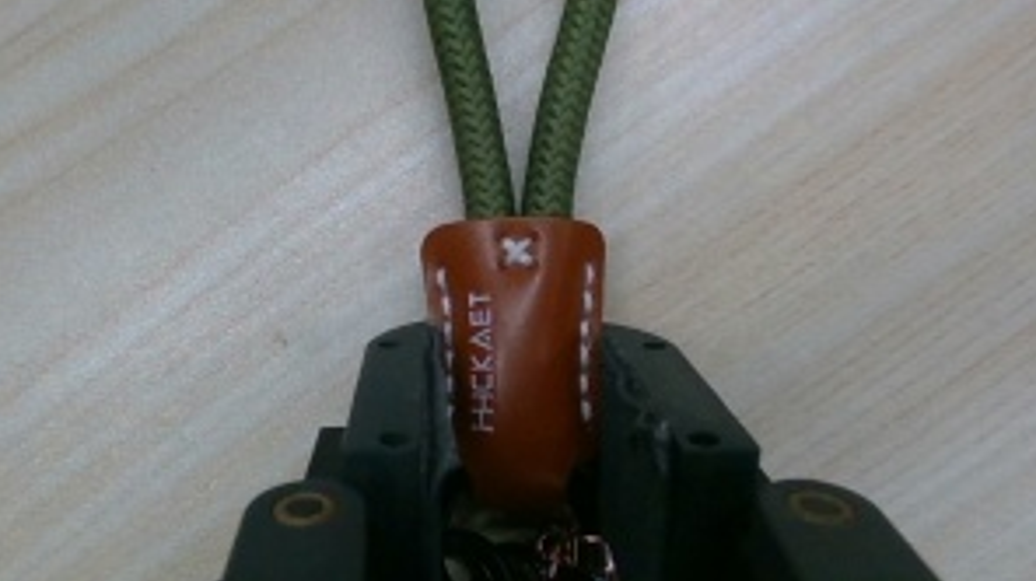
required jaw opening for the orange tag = 1.8 centimetres
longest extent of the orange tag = 3.3 centimetres
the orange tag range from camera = 8.7 centimetres
